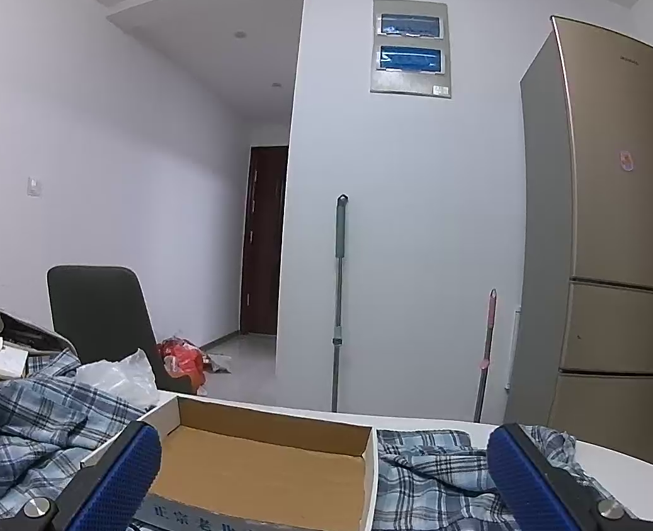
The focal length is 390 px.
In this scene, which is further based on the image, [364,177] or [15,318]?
[364,177]

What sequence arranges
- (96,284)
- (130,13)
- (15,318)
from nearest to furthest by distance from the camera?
(15,318), (96,284), (130,13)

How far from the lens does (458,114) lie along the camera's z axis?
140.3 centimetres

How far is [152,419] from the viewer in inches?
14.16

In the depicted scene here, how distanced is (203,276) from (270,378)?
1.186 m

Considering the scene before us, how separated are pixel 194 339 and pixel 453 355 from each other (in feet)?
8.508

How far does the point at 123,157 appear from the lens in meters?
2.215

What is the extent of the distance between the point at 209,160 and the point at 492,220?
2812 mm

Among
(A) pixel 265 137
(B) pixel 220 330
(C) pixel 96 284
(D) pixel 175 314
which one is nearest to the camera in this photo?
(C) pixel 96 284

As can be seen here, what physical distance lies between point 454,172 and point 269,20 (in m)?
1.615

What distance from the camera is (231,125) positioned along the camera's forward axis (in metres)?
3.815

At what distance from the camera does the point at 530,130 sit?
1.249 metres

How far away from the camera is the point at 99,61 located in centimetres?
179.4

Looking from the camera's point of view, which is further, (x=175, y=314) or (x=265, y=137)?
(x=265, y=137)

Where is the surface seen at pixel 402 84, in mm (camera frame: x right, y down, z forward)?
(308, -748, 1440)

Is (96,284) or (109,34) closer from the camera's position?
(96,284)

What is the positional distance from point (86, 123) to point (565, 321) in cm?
242.6

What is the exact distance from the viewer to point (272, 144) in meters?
4.312

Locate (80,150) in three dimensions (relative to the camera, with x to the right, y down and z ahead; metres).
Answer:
(-1.376, -0.696, 1.805)

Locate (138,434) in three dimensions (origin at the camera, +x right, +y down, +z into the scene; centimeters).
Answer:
(-5.3, 4.6, 9.1)

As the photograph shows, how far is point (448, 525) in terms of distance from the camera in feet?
0.865

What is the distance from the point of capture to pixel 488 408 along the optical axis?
53.69 inches

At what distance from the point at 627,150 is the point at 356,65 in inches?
42.90
